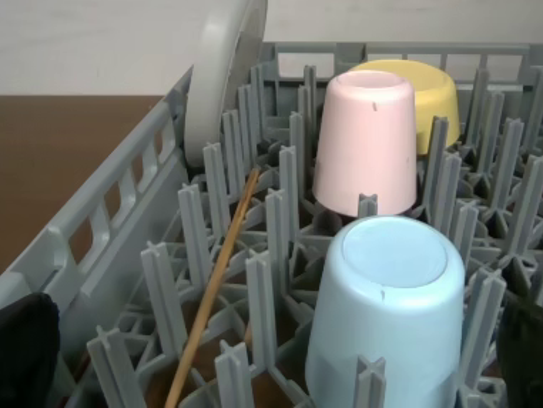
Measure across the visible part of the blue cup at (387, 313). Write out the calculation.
Actual size ≈ 6.1 cm
Edges: (316, 309), (462, 318)
Size in the image = sqrt((462 - 316)^2 + (318 - 309)^2) = 146 px
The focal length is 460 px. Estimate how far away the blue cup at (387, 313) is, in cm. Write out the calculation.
Depth = focal length * actual size / size in the image = 460 * 6.1 / 146 = 19.2 cm
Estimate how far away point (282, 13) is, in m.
0.578
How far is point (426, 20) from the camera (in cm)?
56.1
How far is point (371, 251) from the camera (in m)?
0.198
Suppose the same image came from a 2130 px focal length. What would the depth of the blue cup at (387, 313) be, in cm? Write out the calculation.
Depth = focal length * actual size / size in the image = 2130 * 6.1 / 146 = 89.0 cm
